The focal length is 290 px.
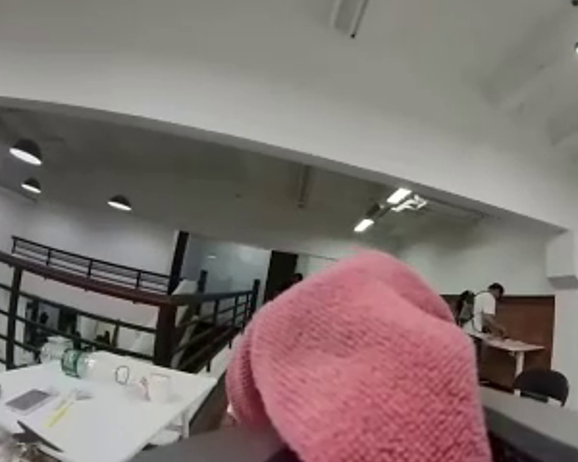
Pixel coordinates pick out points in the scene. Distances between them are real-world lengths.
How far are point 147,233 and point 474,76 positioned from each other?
7.573m

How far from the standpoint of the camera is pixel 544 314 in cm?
238.2

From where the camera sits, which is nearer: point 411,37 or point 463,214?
point 411,37

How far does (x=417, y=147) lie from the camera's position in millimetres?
2120

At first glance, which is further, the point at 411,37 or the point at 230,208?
the point at 230,208

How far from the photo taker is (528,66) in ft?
5.567

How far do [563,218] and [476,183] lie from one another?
115.6cm

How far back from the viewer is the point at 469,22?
173.2 cm

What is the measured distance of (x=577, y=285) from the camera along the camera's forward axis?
1.848 meters

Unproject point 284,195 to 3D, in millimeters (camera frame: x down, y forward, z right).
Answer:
(-768, 6489, -121)

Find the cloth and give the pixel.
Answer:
(378, 432)

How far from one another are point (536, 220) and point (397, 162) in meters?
1.521

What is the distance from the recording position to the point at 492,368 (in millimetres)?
3054

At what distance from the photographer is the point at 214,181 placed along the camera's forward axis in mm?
6608

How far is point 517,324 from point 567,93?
2.904 m

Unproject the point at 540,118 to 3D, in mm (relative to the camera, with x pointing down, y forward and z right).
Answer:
(-1265, 2126, 2489)

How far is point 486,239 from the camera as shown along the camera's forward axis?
12.301ft

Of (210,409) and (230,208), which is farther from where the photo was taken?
(230,208)
